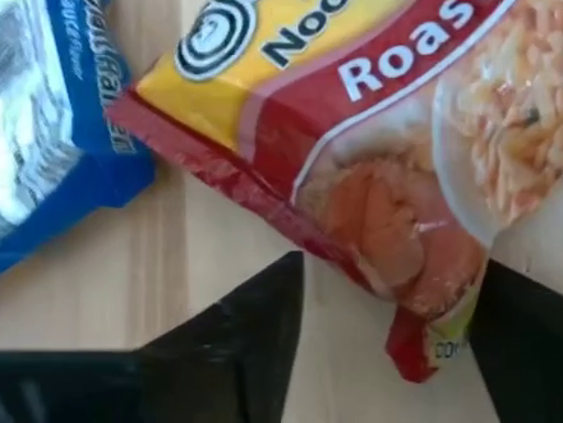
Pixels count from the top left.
**Which way should the orange-yellow Maruchan noodle packet at (383, 96) slide to get closer to the centre of the photo, left or right?**
left

**Would the orange-yellow Maruchan noodle packet at (383, 96) be right of centre in a horizontally flipped copy of this image?**
no

